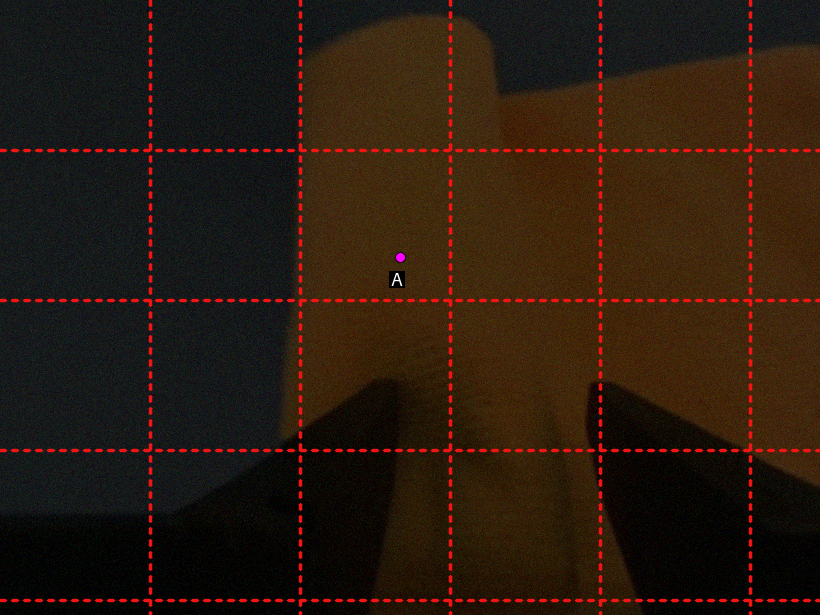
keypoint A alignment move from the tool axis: 1.9 centimetres left, 2.2 centimetres up.
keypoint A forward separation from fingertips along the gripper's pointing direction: 2.8 centimetres.
